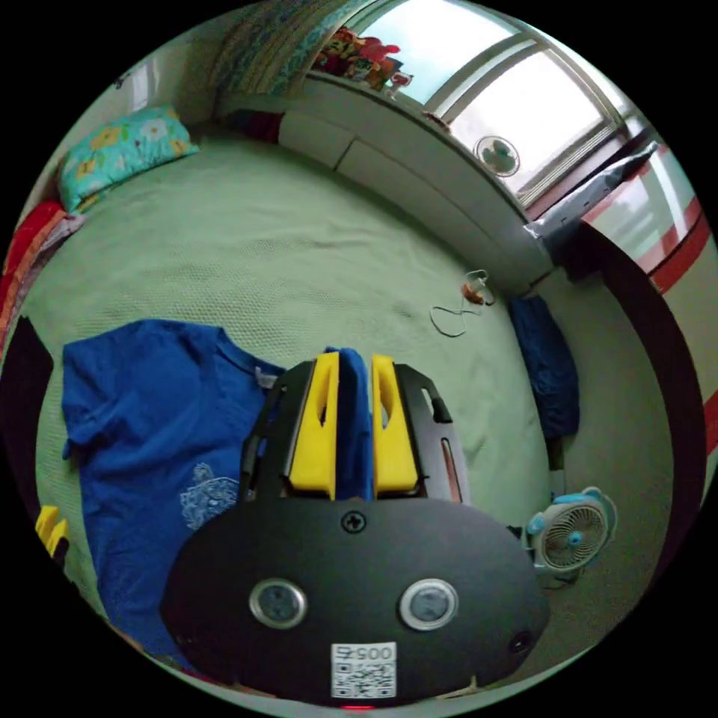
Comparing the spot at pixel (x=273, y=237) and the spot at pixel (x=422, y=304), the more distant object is the spot at pixel (x=422, y=304).
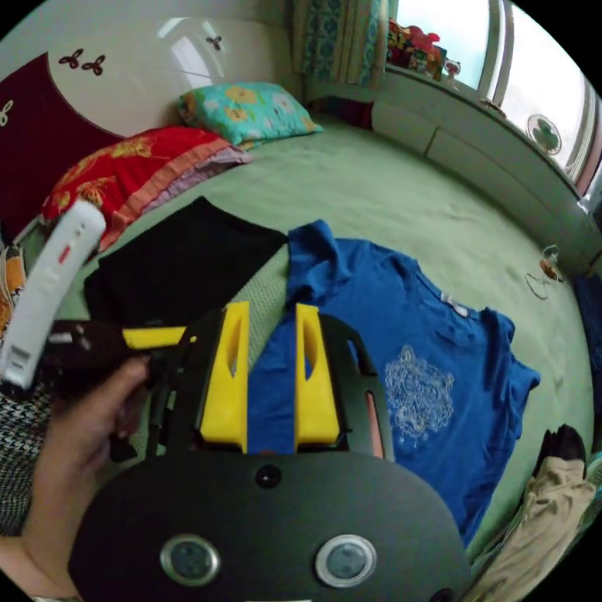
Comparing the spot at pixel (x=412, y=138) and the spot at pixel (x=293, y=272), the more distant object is the spot at pixel (x=412, y=138).
